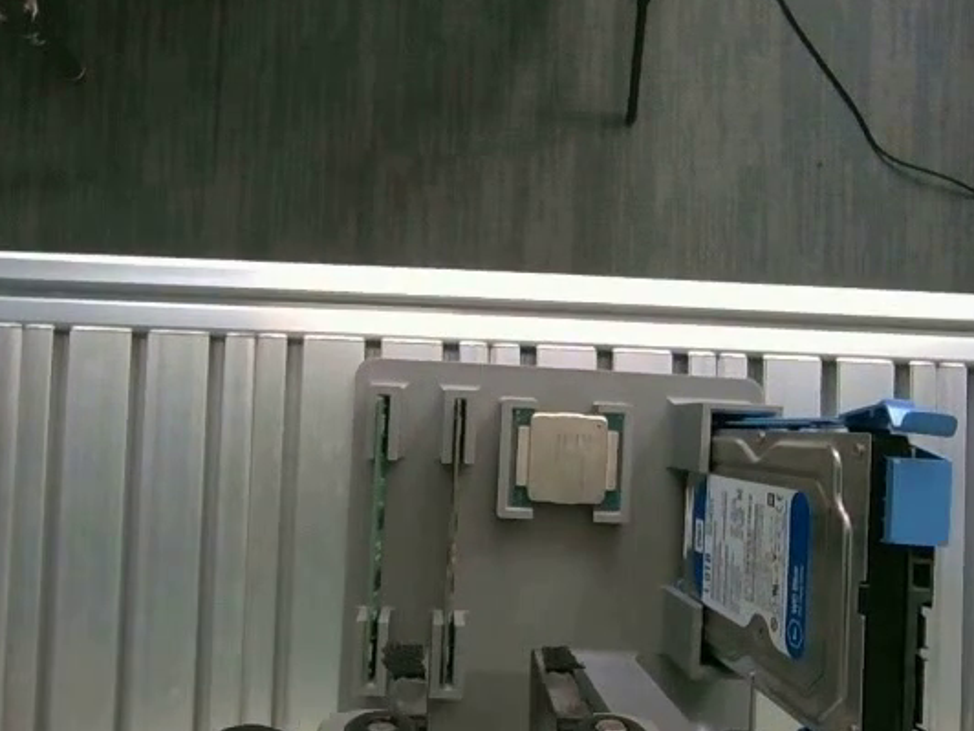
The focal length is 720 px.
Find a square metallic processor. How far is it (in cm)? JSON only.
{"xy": [566, 444], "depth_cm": 35.0}
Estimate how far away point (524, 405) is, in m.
0.35
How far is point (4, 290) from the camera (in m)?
0.36
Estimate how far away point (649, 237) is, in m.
1.24
